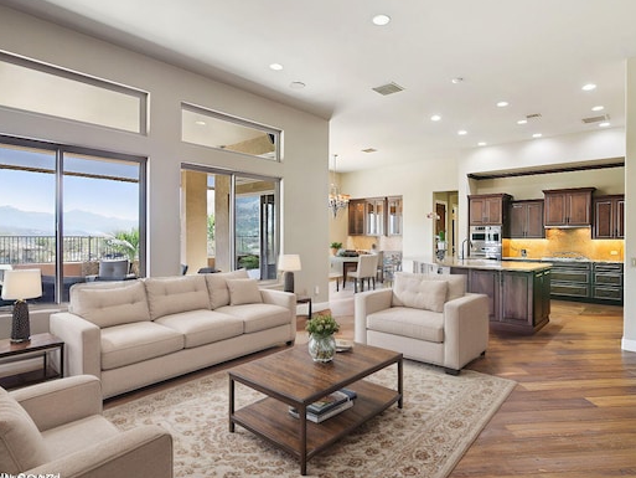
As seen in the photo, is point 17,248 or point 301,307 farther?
point 301,307

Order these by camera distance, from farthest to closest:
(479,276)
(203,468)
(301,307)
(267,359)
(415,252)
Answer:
(415,252) > (301,307) > (479,276) > (267,359) > (203,468)

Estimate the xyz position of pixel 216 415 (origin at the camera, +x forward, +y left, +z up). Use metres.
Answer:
(2.89, 0.75, -1.31)

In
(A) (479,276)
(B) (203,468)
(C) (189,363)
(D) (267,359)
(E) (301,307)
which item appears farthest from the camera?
(E) (301,307)

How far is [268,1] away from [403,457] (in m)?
3.82

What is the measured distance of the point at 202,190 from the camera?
5.70 metres

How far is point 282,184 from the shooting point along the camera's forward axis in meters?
6.27

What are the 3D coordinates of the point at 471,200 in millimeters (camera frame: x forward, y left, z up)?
(8935, -3724, 928)

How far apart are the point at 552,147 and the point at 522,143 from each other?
0.63 m

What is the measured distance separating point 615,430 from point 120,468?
9.97 feet

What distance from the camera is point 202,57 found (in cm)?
469

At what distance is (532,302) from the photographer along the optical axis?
4.87m

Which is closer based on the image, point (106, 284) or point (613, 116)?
point (106, 284)

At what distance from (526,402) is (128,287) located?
3750mm

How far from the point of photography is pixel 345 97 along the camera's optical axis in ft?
19.1

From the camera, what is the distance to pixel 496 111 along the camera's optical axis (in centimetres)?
624

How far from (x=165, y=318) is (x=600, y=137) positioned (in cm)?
823

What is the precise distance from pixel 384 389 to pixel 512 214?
24.1 ft

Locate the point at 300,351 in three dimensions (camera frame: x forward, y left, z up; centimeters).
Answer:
(298, 13, -88)

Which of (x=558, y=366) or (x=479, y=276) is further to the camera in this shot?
(x=479, y=276)

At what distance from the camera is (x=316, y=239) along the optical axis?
6.73 metres

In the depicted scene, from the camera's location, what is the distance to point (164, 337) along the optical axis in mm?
3453

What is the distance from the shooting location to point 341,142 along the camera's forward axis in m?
8.60
